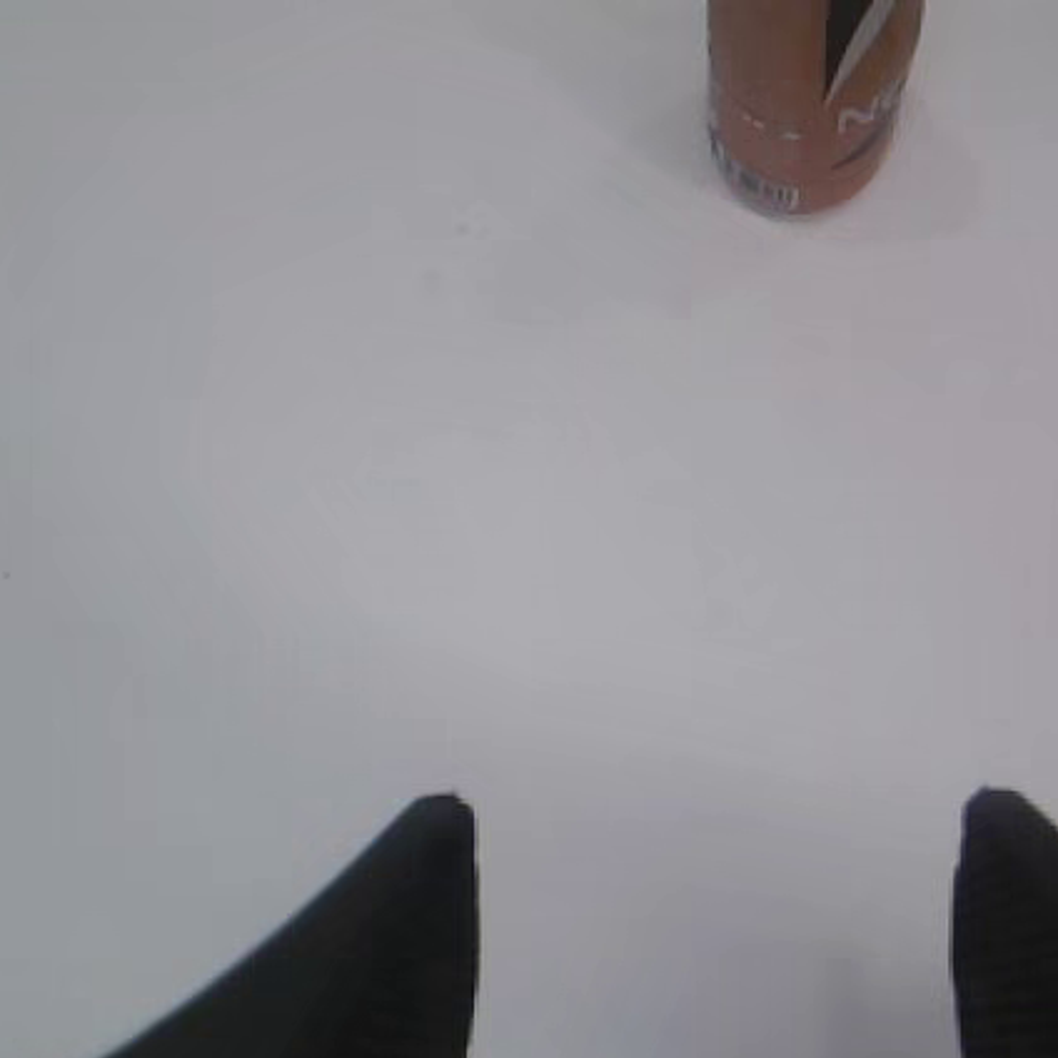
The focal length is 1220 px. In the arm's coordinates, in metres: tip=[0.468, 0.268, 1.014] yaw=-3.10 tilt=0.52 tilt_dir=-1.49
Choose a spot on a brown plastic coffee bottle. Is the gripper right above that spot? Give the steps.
Brown plastic coffee bottle: pixel (809, 73)
Going straight down, the gripper lands at: (722, 788)
Error right in the picture ≈ 0.021 m
Error up in the picture ≈ 0.178 m
Picture right, in the arm's axes = (cos(yaw), sin(yaw)) = (cos(-3.10), sin(-3.10)) = (-0.999, -0.042)
Picture up, in the arm's axes = (-sin(yaw), cos(yaw)) = (0.042, -0.999)
Move = error right · picture right + error up · picture up = 0.021 · (-0.999, -0.042) + 0.178 · (0.042, -0.999) = (-0.014, -0.179) m
Goal = tip + move = (0.468, 0.268) + (-0.014, -0.179) = (0.454, 0.089) m
Length of the move = √((-0.014)² + (-0.179)²) = 0.180 m
Lined up (within 0.02 m)? 0.180 ≥ 0.02, so no
